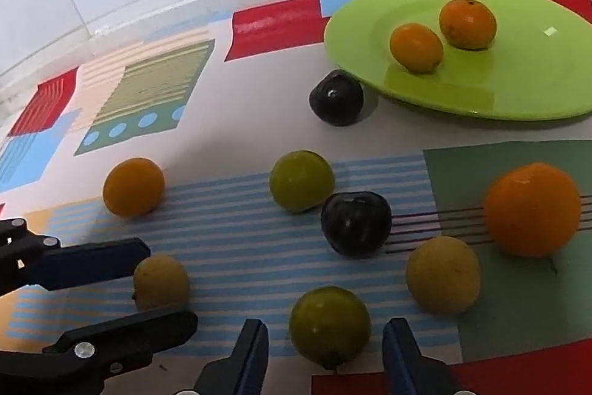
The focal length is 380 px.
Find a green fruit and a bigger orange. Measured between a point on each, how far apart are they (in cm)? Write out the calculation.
Green fruit: at (327, 321), depth ≈ 11.7 cm
Bigger orange: at (531, 208), depth ≈ 11.8 cm
Offset in the image plane ≈ 8.1 cm
Depth offset = 11.8 - 11.7 = 0.1 cm
Straight-line distance = √(offset in the image plane² + depth offset²) = √(8.1² + 0.1²) = 8.1 cm
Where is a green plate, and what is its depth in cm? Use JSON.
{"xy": [548, 65], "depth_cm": 20.6}
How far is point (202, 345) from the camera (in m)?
0.143
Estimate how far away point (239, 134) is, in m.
0.220
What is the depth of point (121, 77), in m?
0.320
